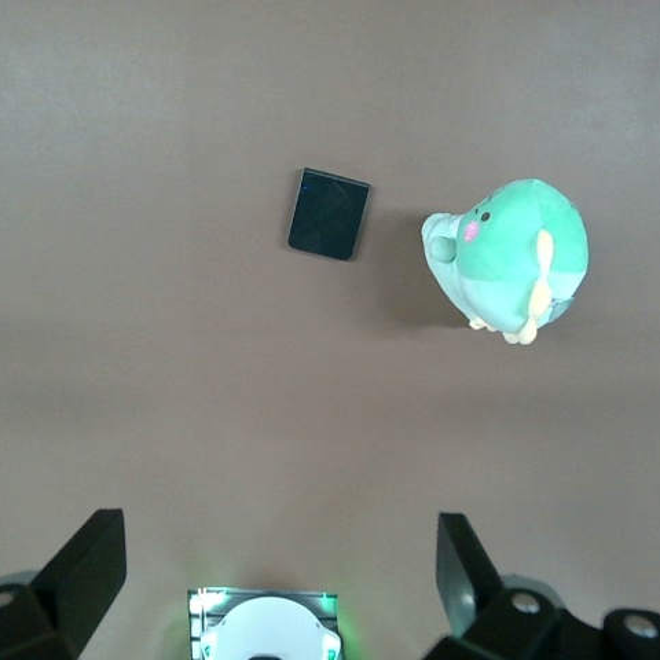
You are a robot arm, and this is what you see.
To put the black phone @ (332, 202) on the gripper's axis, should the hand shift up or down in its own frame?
up

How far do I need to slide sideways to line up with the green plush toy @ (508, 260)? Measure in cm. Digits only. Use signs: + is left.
-16

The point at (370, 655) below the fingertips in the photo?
yes

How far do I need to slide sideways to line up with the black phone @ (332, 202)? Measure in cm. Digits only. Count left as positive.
-3

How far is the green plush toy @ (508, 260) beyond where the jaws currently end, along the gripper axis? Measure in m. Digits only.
0.26

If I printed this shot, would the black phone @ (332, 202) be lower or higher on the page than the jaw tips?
higher

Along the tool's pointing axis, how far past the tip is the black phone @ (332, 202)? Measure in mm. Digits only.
417

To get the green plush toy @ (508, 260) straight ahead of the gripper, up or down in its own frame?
up

